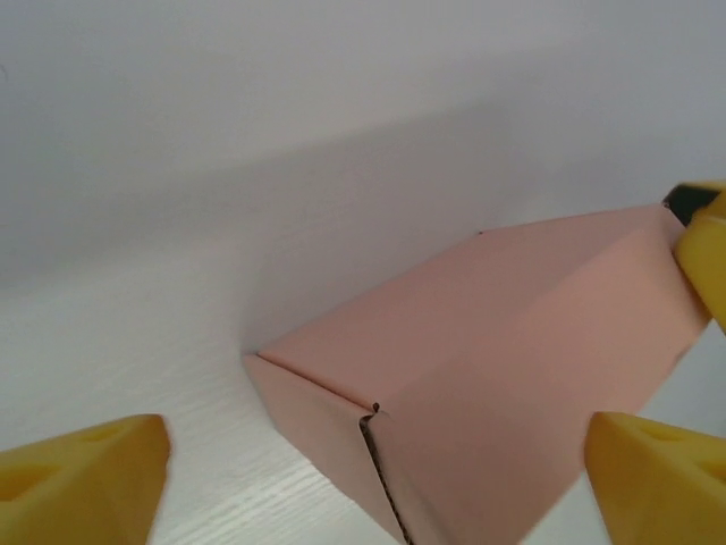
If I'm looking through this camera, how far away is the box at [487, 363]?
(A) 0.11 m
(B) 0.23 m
(A) 0.11 m
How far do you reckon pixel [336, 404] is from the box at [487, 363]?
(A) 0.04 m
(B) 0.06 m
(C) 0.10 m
(A) 0.04 m
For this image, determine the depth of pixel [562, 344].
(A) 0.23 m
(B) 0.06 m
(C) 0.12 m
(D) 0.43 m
(C) 0.12 m
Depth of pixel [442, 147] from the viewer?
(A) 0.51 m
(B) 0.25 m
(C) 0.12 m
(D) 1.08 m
(B) 0.25 m
